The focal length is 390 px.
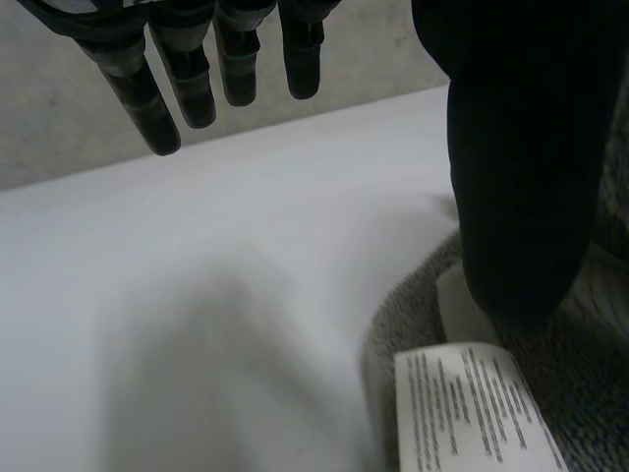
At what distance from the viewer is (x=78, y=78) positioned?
529 mm

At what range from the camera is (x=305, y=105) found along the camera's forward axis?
2.361ft

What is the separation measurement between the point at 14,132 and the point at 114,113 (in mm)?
127

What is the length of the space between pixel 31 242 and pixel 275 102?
0.435 meters

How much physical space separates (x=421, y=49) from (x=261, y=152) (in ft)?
1.522

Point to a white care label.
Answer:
[472,403]

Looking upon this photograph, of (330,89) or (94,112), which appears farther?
(330,89)

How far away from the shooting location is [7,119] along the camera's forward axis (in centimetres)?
50.7

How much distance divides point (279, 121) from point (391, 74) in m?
0.272

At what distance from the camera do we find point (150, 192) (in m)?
0.514

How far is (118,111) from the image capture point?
57.0 centimetres

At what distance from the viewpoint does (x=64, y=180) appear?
55.0cm

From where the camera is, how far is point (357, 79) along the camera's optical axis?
2.485 feet

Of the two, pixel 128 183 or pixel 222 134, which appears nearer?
pixel 128 183

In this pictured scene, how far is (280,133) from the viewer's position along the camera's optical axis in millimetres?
656

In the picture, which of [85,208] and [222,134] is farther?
[222,134]

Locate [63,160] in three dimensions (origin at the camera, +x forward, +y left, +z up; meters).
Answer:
(0.555, 0.366, 0.114)

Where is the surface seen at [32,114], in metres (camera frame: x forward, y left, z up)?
(0.518, 0.383, 0.169)
